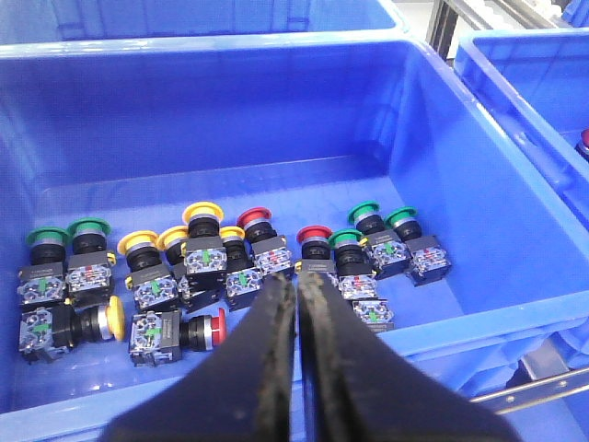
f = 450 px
tcp to the blue bin @ (x=306, y=126) along the approach axis, how far
[1] 0.90 metres
[2] 0.42 metres
[3] 1.92 metres
Answer: 2
Which way should the end effector shift to line up with the blue bin @ (x=306, y=126), left or right?
[1] left
[2] right
Answer: 2
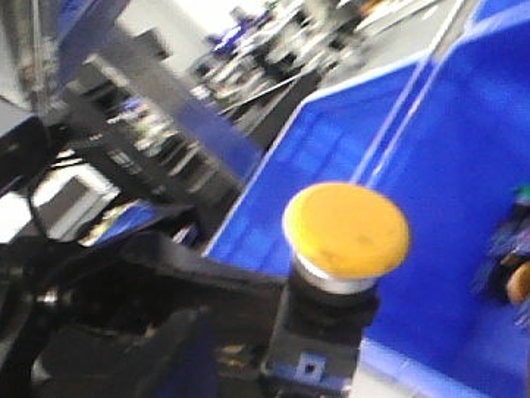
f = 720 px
tcp to the yellow button @ (x=342, y=228) along the approach axis, how far
[1] 0.09 metres
[2] 0.05 metres
Answer: 1
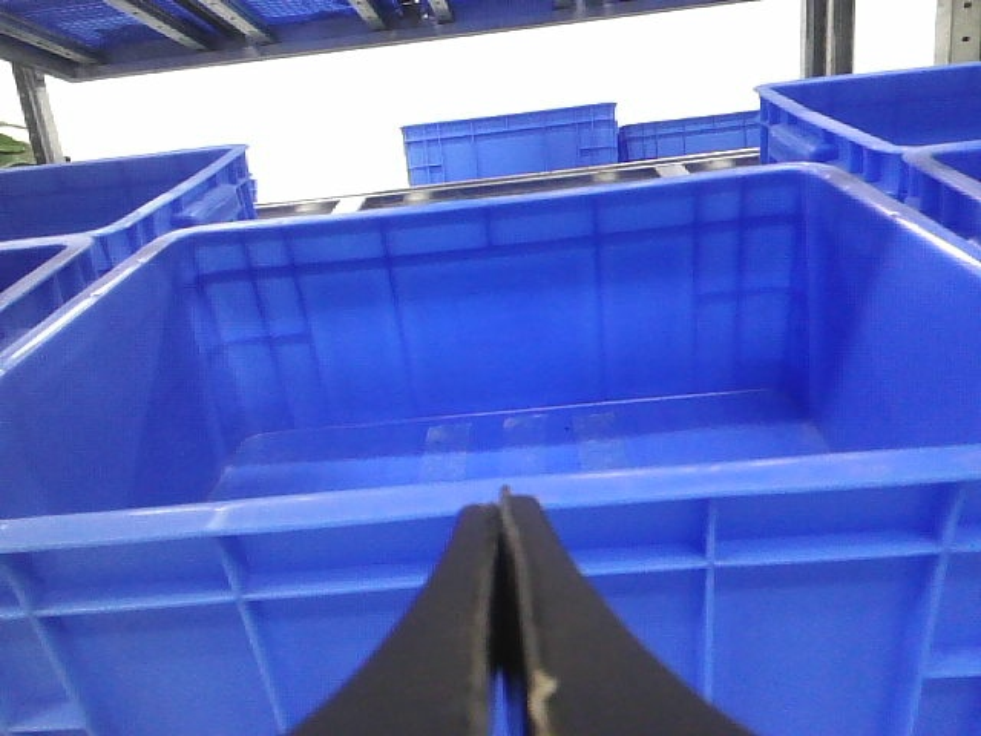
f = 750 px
tcp to the blue box @ (x=944, y=172) along the approach axis, how far
[1] 0.48 metres
[2] 0.70 metres
[3] 1.01 metres
[4] 0.33 metres
Answer: 4
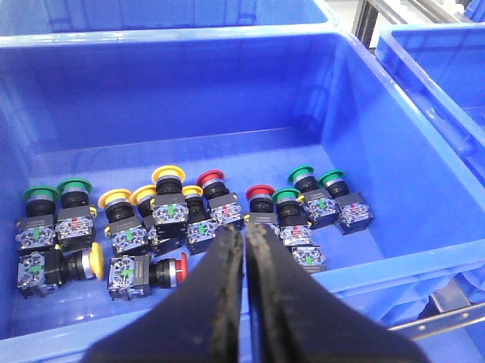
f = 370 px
tcp to the blue bin @ (x=250, y=102) along the approach axis, how far
[1] 0.42 metres
[2] 0.22 metres
[3] 0.81 metres
[4] 1.57 metres
Answer: 1
